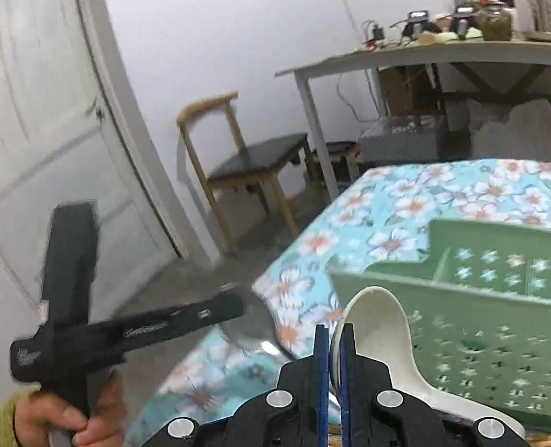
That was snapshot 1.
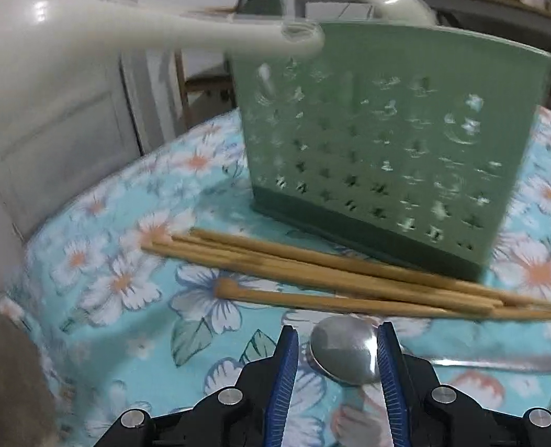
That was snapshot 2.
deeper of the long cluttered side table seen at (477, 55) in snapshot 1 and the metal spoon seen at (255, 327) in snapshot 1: The long cluttered side table
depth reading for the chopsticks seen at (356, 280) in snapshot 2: 6.8 inches
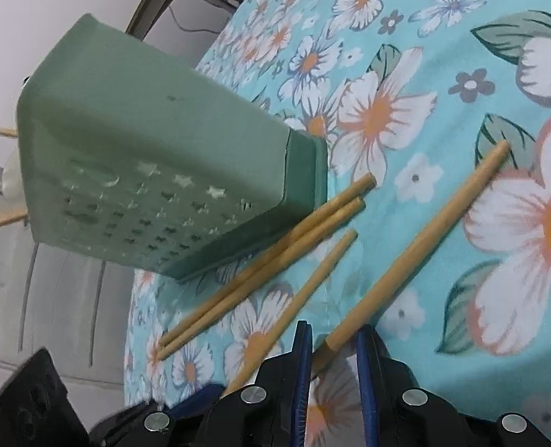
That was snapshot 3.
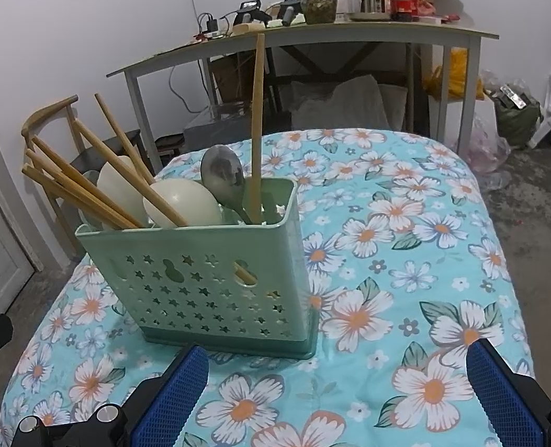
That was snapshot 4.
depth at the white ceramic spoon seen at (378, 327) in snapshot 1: 5.2 inches
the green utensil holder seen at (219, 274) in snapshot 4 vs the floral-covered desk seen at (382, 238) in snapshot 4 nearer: The green utensil holder
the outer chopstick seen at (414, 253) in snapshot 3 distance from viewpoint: 3.8 inches
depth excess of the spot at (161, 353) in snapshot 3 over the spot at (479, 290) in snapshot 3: 7.1 inches
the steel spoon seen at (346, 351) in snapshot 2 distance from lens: 5.6 inches
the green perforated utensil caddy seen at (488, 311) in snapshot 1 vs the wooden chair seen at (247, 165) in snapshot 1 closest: The green perforated utensil caddy
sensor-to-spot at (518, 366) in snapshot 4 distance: 7.6 inches
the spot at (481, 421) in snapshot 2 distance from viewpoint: 2.1 inches
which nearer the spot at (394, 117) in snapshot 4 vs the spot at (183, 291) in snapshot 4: The spot at (183, 291) in snapshot 4
